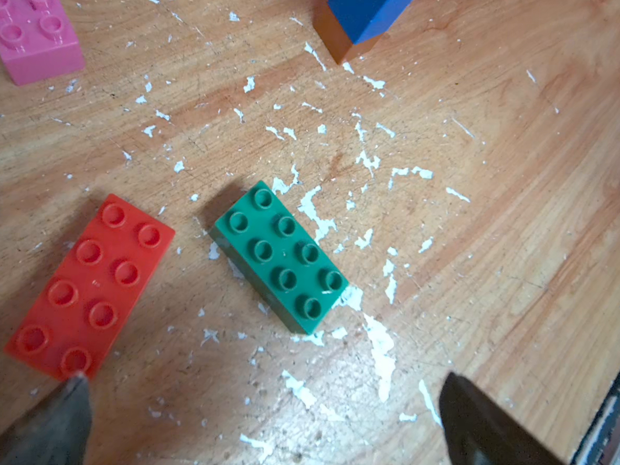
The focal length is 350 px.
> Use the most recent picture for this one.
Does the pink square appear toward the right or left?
left
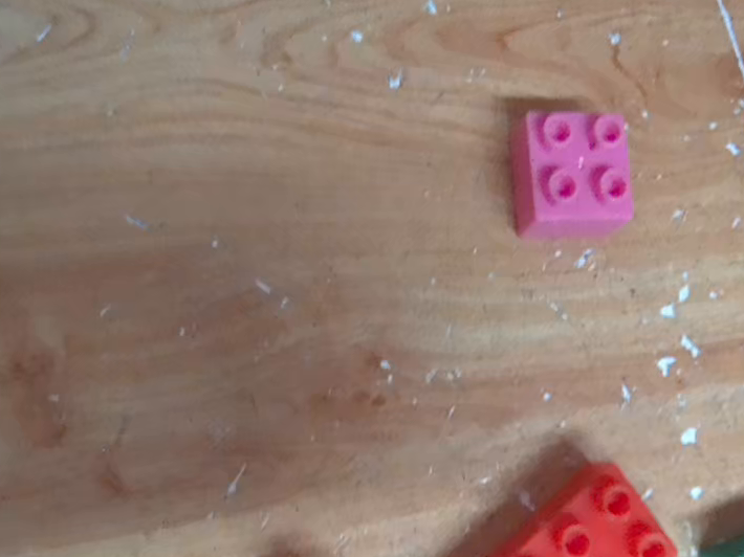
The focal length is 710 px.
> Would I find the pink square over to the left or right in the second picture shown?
right
